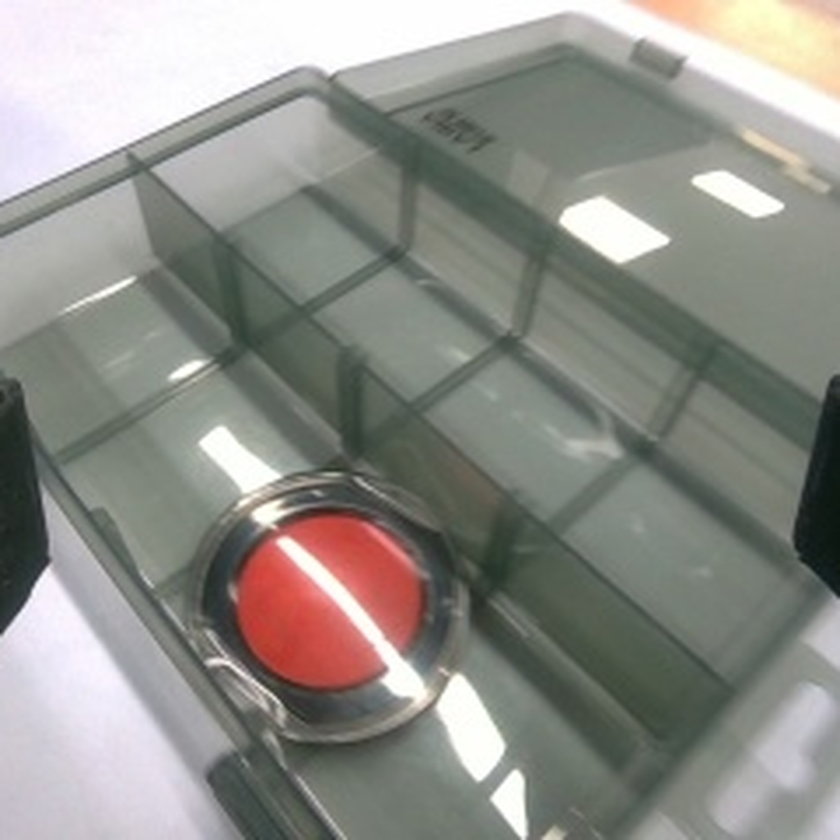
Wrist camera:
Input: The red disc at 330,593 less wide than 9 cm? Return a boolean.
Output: True
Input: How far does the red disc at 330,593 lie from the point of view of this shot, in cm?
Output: 17.2
